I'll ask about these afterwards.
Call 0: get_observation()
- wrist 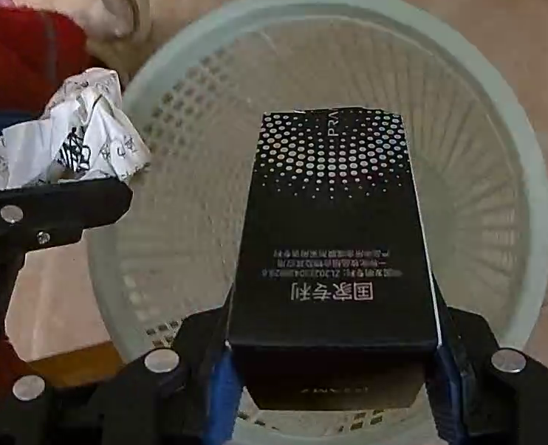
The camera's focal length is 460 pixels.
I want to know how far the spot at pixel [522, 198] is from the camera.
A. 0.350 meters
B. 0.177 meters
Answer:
B. 0.177 meters
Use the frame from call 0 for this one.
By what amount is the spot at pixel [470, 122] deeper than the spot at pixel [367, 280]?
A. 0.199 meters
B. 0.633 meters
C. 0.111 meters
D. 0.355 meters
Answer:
C. 0.111 meters
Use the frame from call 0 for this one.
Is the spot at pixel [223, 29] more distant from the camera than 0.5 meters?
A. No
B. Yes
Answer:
A. No
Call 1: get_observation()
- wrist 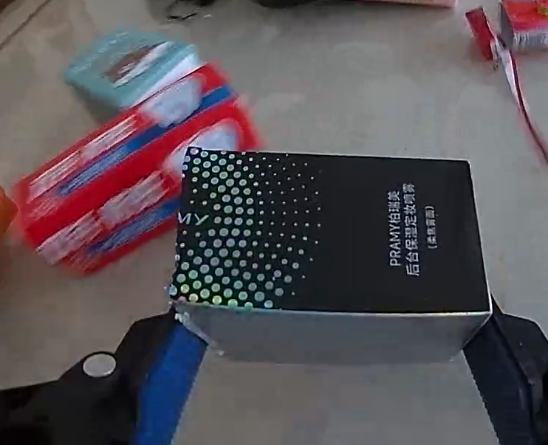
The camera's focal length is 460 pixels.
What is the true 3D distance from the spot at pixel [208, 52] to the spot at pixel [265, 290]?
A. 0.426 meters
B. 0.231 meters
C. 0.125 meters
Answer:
B. 0.231 meters
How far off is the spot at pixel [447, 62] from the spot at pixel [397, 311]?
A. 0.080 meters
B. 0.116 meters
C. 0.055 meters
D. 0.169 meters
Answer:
D. 0.169 meters
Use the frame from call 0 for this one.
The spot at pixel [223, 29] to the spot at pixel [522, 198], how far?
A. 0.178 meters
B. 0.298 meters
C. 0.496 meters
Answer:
A. 0.178 meters
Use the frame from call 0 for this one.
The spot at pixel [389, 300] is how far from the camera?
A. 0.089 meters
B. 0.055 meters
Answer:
A. 0.089 meters
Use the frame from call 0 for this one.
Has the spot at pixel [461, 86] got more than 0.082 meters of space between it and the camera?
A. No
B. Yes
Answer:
B. Yes
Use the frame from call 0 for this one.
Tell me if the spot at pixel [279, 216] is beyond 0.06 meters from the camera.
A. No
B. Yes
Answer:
B. Yes
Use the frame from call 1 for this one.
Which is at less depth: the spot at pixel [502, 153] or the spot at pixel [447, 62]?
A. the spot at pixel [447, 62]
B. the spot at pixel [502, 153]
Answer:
B. the spot at pixel [502, 153]
